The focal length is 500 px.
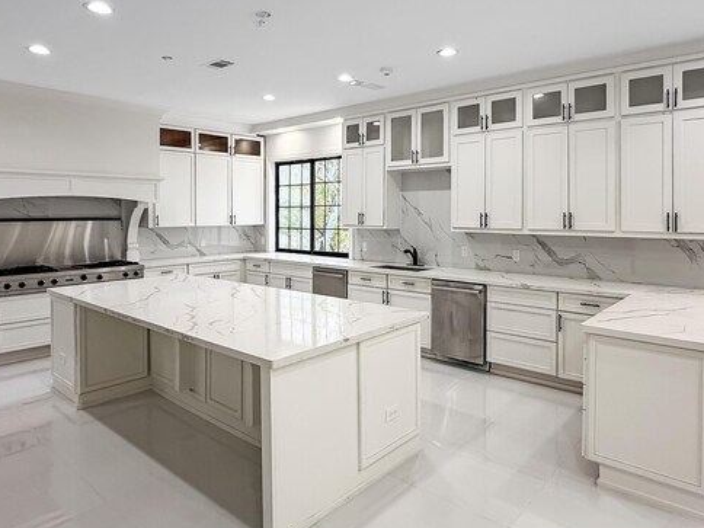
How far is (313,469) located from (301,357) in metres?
0.56

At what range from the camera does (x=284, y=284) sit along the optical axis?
20.4ft

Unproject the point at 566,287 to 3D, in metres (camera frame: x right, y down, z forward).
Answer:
(1.67, 0.18, 3.83)

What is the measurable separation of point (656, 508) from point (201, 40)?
3871mm

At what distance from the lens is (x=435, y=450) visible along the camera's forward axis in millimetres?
3036

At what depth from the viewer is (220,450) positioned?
10.2ft

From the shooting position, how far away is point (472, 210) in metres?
4.64

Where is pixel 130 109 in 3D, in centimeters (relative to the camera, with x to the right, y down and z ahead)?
(-242, -170, 558)

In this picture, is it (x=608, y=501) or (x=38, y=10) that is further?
(x=38, y=10)

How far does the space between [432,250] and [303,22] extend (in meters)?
2.87

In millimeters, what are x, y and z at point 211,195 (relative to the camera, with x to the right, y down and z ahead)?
(-1798, -891, 6563)

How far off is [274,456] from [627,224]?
121 inches

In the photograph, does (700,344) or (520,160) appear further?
(520,160)

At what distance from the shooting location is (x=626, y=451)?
8.18 ft

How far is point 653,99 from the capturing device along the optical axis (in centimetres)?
353

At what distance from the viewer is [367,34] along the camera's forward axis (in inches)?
131

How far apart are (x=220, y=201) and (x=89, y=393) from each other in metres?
3.34

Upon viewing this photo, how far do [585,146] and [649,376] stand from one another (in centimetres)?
215

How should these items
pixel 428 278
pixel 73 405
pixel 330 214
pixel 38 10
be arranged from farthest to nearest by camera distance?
pixel 330 214 > pixel 428 278 > pixel 73 405 > pixel 38 10

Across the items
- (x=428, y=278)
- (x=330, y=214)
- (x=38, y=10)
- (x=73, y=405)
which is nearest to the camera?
(x=38, y=10)

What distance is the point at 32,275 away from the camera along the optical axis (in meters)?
4.94

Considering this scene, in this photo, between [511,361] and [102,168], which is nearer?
[511,361]

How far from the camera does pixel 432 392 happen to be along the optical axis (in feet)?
13.2
